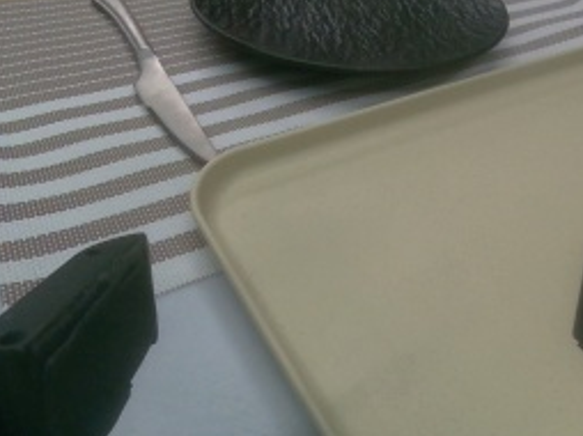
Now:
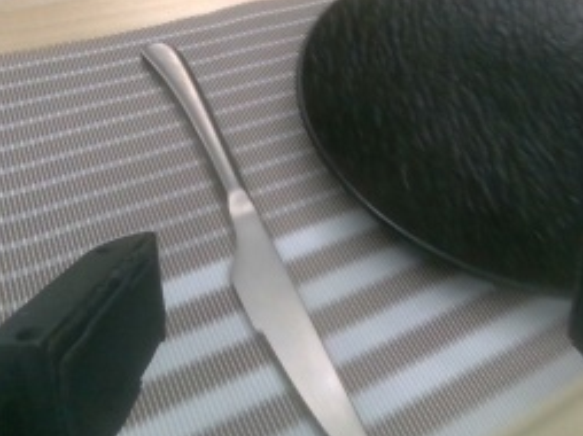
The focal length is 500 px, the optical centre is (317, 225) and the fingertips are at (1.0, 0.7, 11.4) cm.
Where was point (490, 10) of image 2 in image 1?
out of view
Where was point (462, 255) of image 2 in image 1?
[310, 58]
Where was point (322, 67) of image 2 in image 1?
out of view
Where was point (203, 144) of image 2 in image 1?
[126, 35]
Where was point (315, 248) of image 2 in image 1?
[198, 79]
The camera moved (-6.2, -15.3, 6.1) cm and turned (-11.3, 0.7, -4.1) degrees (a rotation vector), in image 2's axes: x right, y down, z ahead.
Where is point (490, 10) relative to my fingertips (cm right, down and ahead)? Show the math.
In image 1: out of view, so can't triangulate
Depth ~ 27.8 cm
Right of the camera ~ 9.7 cm
Down from the camera ~ -12.1 cm
Offset = (right, down, depth) - fingertips = (9.7, -12.1, 27.8) - (1.0, 0.7, 11.4) = (8.7, -12.8, 16.4) cm
Between the fingers? no
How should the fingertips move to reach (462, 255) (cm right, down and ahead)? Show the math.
In image 1: (310, 58)
Lens distortion: small
Without the rotation = (310, 58) rotated by (11.3, -0.7, 4.1) degrees = (320, -61)
Shift in y = -61 - 255 = -316 px
Pixels from centre = -61 - 225 = -286 px
Depth = (focal length * move down - pixels from centre * move ahead) / shift = (500 * (-15.3) - (-286) * 6.1) / (-316) = (-7650 - (-1744.6)) / (-316) = -5905.4 / (-316) = 18.7 cm
Right of the camera = (x - centre x) * depth / focal length = (462 - 317) * 18.7 / 500 = 5.4 cm
Down from the camera = (y - centre y) * depth / focal length = (255 - 225) * 18.7 / 500 = 1.1 cm
Offset = (right, down, depth) - fingertips = (5.4, 1.1, 18.7) - (1.0, 0.7, 11.4) = (4.4, 0.4, 7.3) cm
Between the fingers? no
